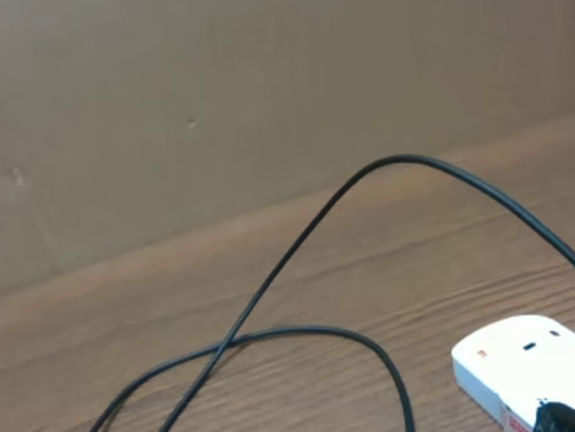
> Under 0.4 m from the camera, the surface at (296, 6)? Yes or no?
No.
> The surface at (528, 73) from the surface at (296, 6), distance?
0.261 m.
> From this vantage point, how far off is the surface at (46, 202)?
0.597 m.
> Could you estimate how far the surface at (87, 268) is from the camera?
0.619 m.
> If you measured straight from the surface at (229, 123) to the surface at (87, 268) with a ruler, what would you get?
0.222 m.
